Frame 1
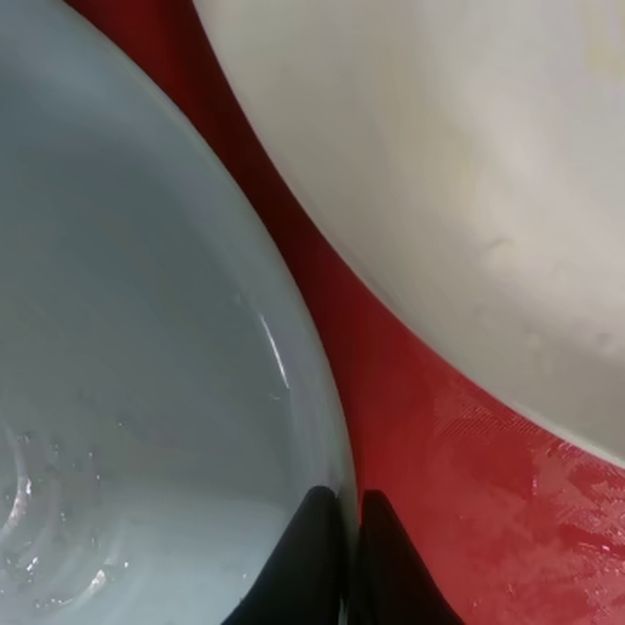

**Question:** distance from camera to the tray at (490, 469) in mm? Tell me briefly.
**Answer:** I'd say 100 mm.

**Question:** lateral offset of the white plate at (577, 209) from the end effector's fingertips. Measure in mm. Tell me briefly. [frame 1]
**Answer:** Around 34 mm to the right.

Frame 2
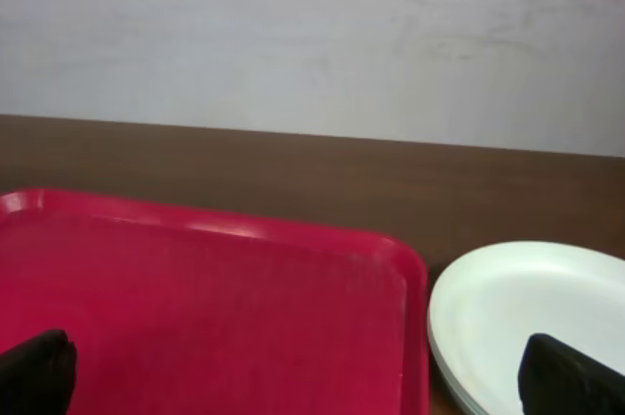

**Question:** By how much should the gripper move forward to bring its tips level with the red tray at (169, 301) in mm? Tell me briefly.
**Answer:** 208 mm in the pointing direction.

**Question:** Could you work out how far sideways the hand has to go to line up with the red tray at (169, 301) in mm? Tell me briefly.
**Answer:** It comes to 94 mm to the left.

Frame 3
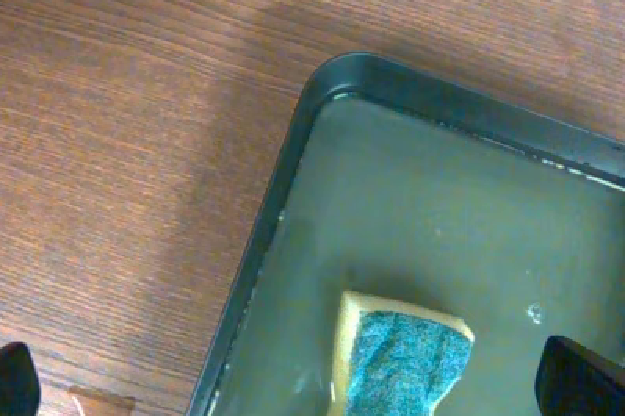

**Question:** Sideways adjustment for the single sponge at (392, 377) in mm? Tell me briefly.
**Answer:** Looks like 42 mm to the right.

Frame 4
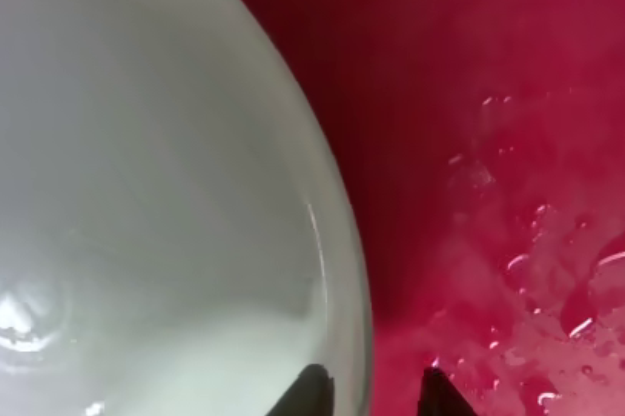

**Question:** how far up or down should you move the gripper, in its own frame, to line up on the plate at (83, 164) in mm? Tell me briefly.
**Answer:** I'd say 33 mm up.

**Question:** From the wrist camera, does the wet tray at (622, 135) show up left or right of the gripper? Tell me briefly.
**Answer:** Right.

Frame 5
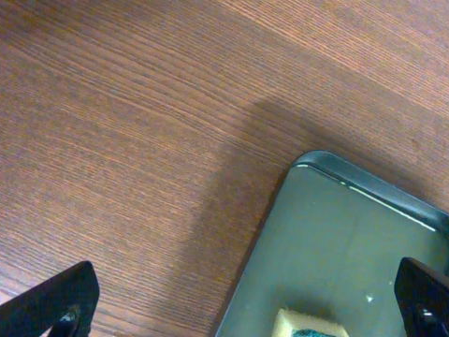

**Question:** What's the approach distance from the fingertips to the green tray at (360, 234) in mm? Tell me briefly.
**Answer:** Around 135 mm to go.

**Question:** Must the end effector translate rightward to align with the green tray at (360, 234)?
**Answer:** yes

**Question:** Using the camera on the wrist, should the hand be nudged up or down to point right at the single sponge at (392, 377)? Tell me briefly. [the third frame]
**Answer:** It's down.

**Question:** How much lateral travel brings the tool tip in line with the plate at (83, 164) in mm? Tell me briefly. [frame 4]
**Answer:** Approximately 66 mm to the left.

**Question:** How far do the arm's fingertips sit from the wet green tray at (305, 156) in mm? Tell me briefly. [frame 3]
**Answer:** 157 mm in a straight line.

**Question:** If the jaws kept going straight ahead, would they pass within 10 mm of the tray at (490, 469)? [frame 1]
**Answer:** no

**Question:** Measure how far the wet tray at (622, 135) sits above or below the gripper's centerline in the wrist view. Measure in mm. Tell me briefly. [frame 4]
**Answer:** Moving 43 mm up aligns it.

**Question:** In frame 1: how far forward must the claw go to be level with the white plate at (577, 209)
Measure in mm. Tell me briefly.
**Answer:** Around 10 mm to go.

